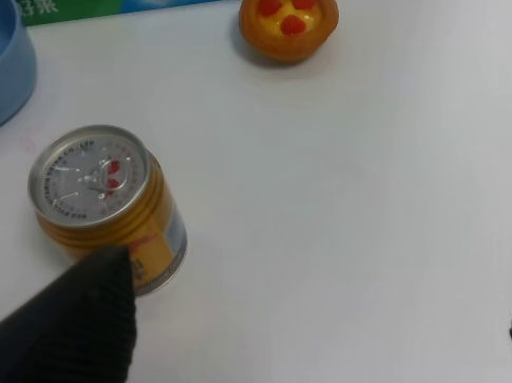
### i wonder if the can is wider than 14 centimeters
Return JSON.
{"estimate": false}

### how big is the can lengthwise
Answer in cm. Return JSON.
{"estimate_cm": 10}

